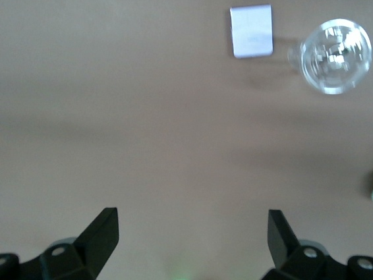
The phone @ (x=251, y=31) measures 7.6 cm across.
